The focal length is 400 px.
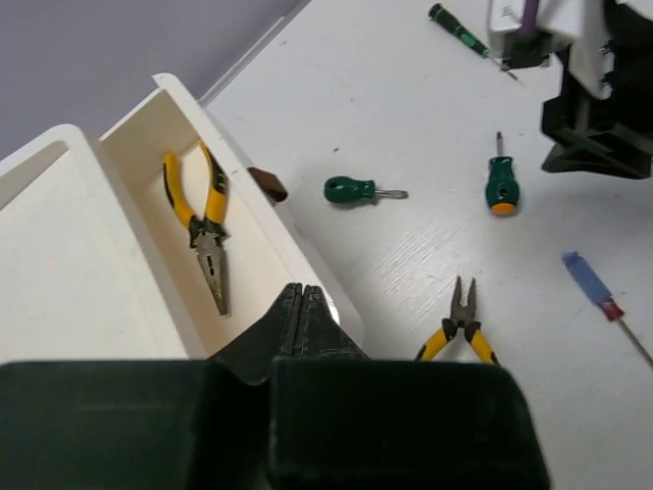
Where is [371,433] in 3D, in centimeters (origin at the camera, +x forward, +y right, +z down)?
(3.1, 0.4, 1.4)

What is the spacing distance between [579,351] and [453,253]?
15.0 cm

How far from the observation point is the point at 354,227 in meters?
0.48

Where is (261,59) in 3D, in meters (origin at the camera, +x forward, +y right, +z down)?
(0.598, -0.086, -0.284)

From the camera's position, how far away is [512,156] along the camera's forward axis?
1.457ft

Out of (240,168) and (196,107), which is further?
(196,107)

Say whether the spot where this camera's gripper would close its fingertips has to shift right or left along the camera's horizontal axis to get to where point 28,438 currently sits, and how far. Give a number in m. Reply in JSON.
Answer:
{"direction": "left", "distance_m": 0.017}

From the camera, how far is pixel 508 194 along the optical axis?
40.6 cm

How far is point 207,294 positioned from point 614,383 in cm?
37.5

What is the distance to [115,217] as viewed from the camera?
0.28 m

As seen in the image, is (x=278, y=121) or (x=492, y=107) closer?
(x=492, y=107)

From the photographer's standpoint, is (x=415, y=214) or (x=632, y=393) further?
(x=415, y=214)

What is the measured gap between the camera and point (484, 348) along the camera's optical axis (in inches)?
14.07

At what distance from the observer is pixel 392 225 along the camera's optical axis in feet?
1.54

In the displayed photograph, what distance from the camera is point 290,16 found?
1.991ft

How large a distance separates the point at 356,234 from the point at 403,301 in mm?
97

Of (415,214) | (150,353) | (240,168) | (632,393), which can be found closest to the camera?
(150,353)

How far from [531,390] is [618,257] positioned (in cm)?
15.6

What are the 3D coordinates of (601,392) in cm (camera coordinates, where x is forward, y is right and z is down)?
(36.5, 26.1, 13.2)

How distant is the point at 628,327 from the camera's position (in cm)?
37.1

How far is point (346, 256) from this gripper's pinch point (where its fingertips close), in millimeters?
331

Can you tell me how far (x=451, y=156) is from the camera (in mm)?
467

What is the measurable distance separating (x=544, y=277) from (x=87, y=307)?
1.346 feet

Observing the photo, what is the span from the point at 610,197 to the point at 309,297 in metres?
0.41

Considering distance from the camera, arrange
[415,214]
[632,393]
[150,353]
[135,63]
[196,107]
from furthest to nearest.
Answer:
[135,63] > [415,214] > [632,393] > [196,107] > [150,353]

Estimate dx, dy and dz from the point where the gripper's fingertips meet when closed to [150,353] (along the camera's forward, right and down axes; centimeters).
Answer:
(9.8, -9.9, 4.8)

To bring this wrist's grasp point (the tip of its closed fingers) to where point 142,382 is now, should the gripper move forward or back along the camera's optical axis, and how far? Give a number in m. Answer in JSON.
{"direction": "back", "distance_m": 0.116}
